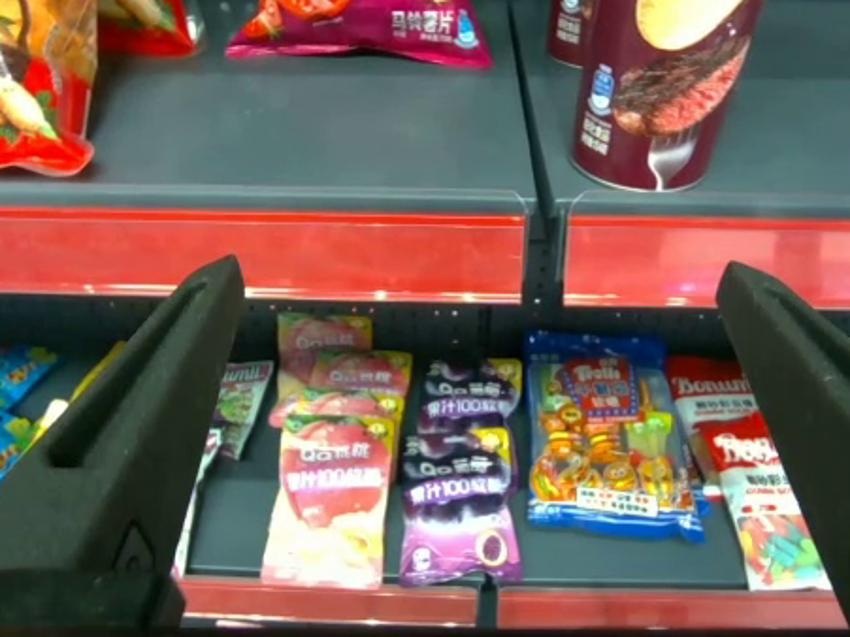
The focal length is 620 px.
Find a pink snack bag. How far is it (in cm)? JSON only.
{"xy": [340, 4], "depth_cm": 36.7}
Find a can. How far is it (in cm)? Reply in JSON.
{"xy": [675, 4], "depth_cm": 23.1}
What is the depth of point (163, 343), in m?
0.100
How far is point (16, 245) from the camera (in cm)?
28.7
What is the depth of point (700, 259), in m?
0.274
